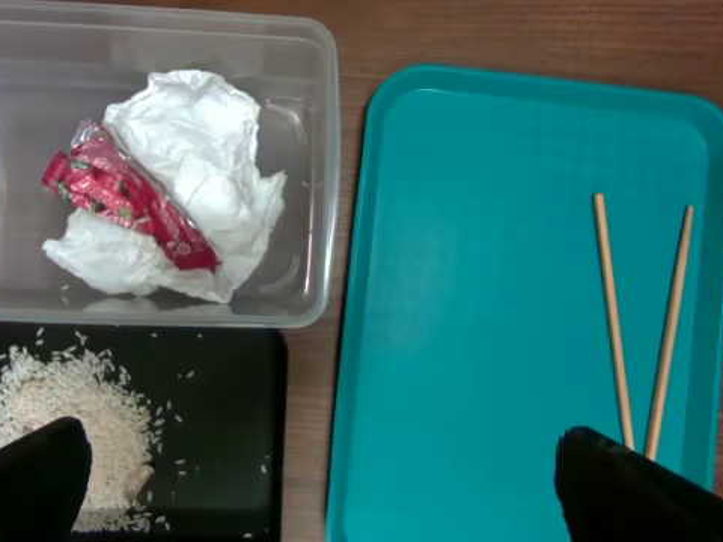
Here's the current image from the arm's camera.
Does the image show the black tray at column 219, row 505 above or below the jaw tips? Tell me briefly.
The black tray at column 219, row 505 appears below the jaw tips in the image.
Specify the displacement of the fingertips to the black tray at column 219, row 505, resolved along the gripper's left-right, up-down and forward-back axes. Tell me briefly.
You'd move 8.3 centimetres left, 26.0 centimetres down and 19.2 centimetres forward.
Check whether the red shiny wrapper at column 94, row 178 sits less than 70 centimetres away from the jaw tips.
Yes.
